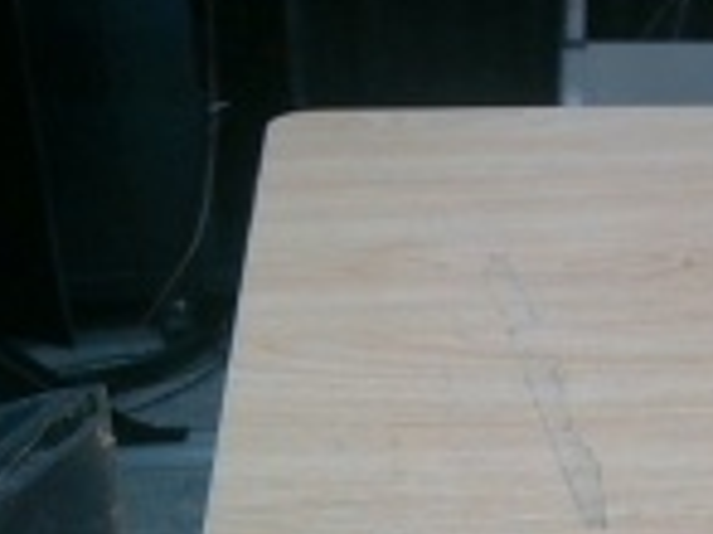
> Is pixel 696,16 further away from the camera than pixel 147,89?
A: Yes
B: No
A
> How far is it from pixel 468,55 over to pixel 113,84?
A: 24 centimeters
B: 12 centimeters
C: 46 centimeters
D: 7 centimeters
C
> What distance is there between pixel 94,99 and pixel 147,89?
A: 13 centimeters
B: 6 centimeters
B
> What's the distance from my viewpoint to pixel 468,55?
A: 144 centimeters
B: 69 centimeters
A
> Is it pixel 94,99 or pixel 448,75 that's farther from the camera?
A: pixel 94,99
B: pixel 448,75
B
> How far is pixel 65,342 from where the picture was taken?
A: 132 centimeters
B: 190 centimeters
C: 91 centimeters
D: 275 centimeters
A
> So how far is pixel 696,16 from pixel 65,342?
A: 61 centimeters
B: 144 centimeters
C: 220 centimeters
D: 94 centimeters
D
